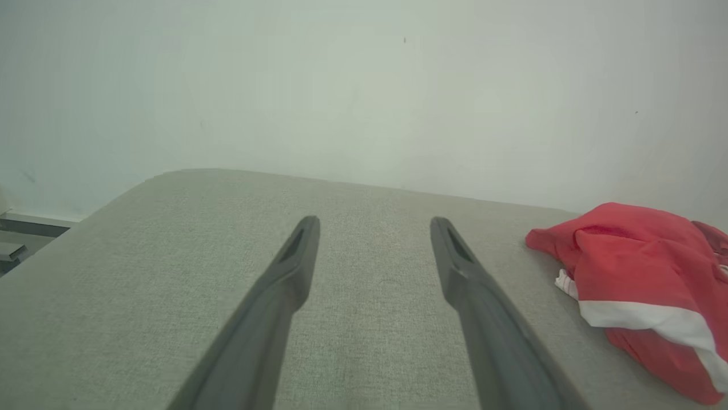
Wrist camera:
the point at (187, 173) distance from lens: 45 centimeters
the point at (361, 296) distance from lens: 25 centimeters
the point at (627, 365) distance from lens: 22 centimeters
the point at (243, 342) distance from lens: 6 centimeters
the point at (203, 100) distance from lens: 59 centimeters
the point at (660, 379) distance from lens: 21 centimeters
